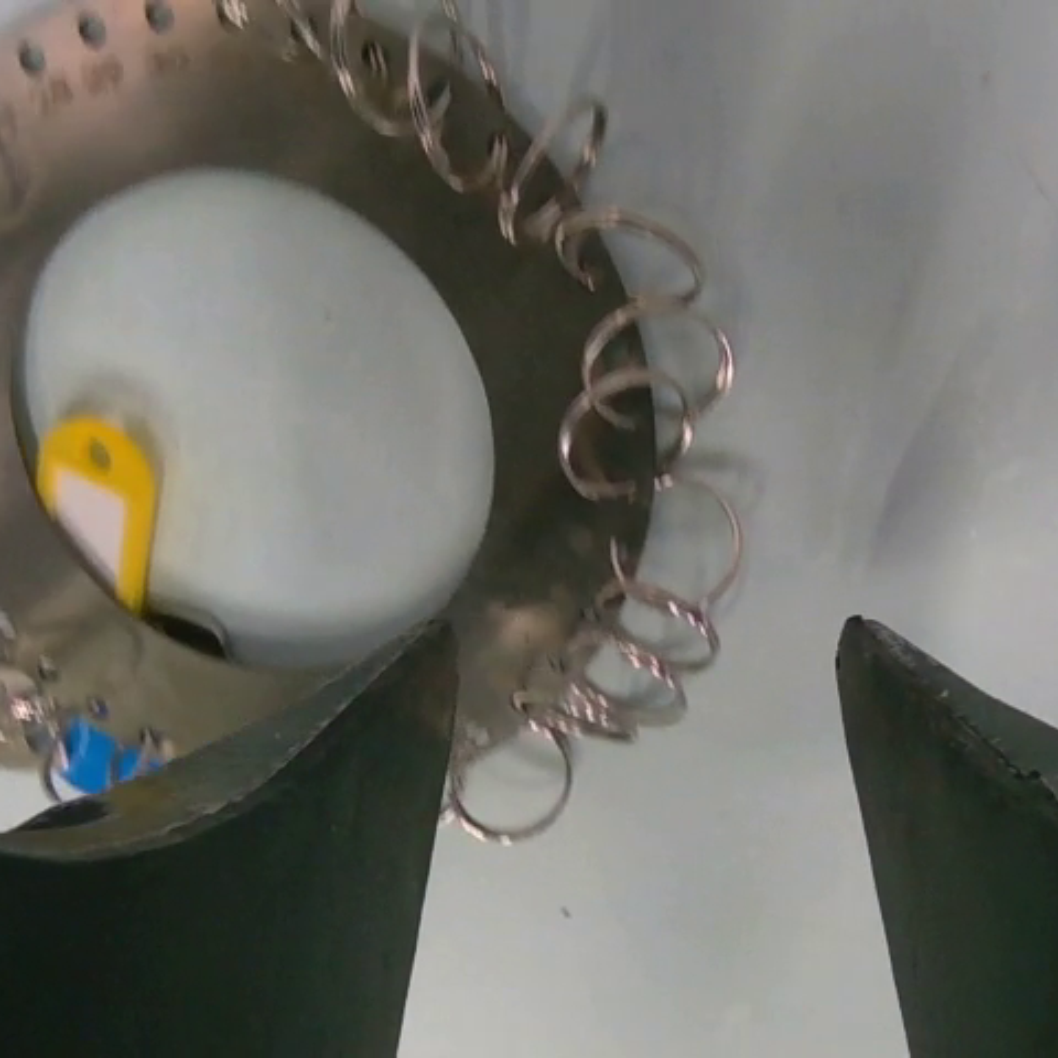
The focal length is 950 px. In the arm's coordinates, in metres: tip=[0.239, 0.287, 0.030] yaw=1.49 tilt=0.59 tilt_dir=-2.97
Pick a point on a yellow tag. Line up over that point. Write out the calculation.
Yellow tag: pixel (95, 483)
Going straight down, the gripper lands at: (665, 598)
Error right in the image ≈ -0.104 m
Error up in the image ≈ 0.019 m
Image right, in the arm's axes = (cos(yaw), sin(yaw)) = (cos(1.49), sin(1.49)) = (0.081, 0.997)
Image up, in the arm's axes = (-sin(yaw), cos(yaw)) = (-0.997, 0.081)
Move = error right × image right + error up × image up = -0.104 × (0.081, 0.997) + 0.019 × (-0.997, 0.081) = (-0.027, -0.102) m
Target = tip + move = (0.239, 0.287) + (-0.027, -0.102) = (0.212, 0.185) m
Distance to move = √((-0.027)² + (-0.102)²) = 0.106 m
Lined up before moving (within 0.02 m)? 0.106 ≥ 0.02, so no
